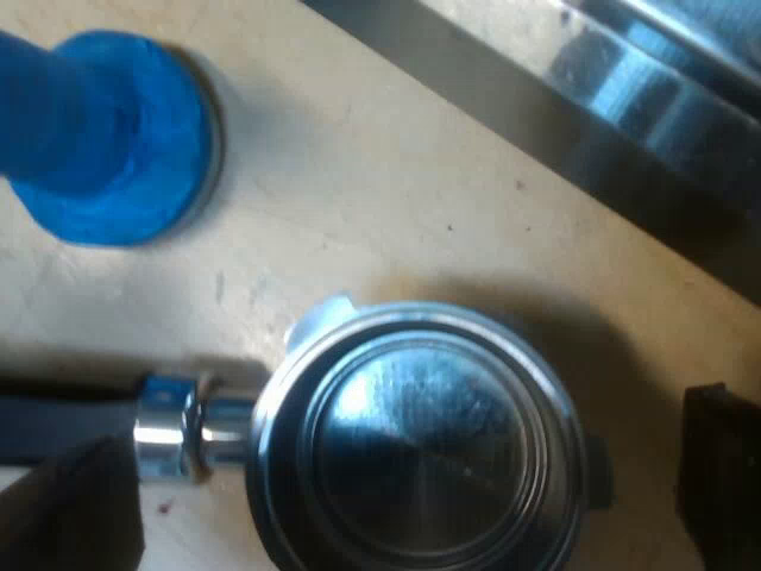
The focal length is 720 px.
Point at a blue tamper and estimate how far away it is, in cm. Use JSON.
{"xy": [109, 136], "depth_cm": 15.0}
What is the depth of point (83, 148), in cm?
14.4
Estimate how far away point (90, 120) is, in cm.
14.3
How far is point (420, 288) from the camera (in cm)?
16.7
